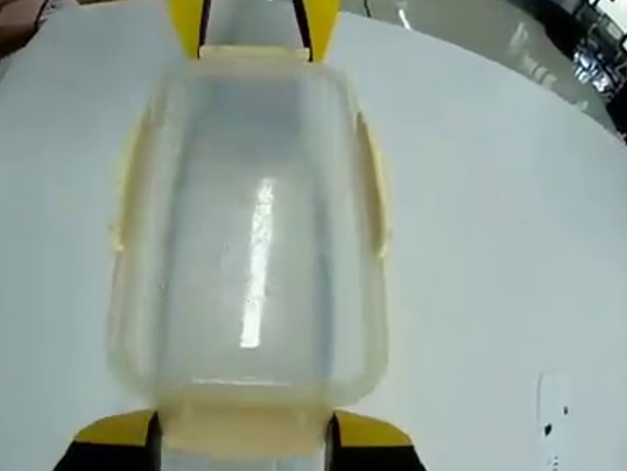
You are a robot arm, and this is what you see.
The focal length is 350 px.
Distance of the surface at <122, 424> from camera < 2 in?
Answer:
no
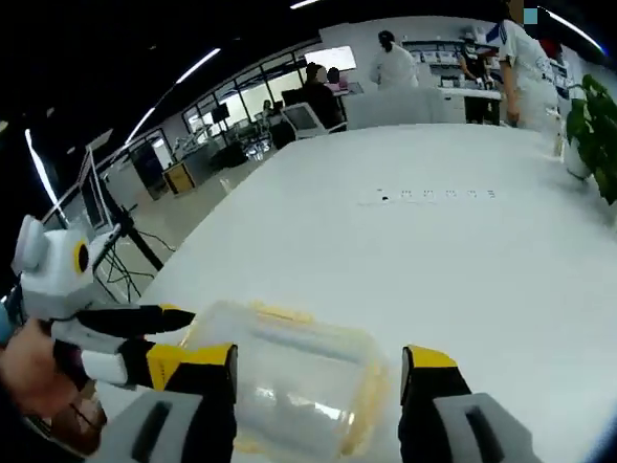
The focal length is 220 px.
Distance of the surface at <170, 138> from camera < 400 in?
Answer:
yes
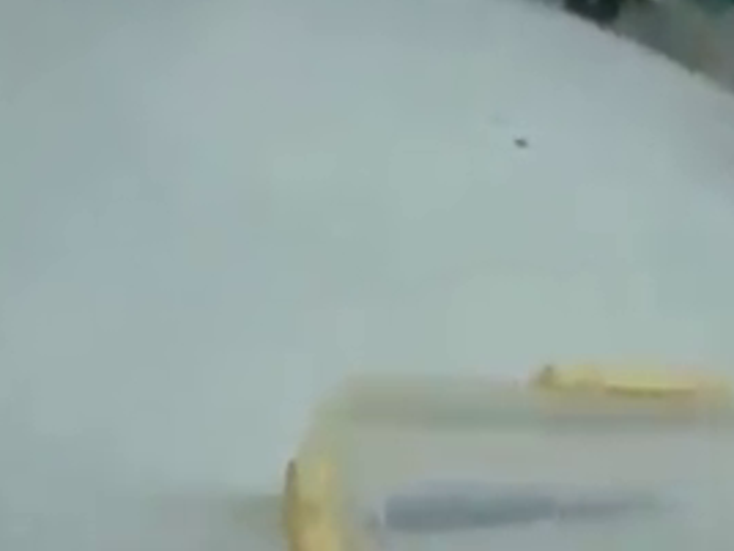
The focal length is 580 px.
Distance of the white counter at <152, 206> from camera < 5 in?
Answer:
no
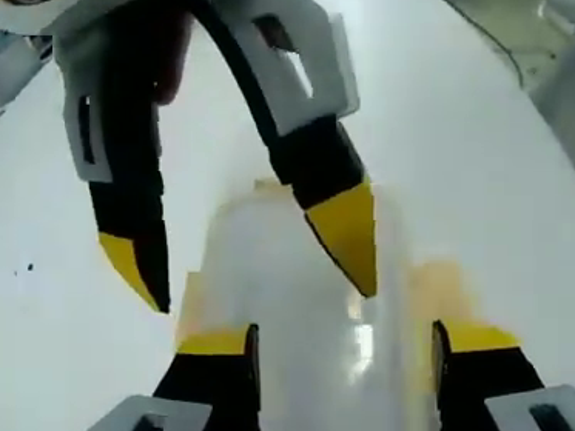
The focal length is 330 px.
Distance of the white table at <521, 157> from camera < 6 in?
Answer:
no
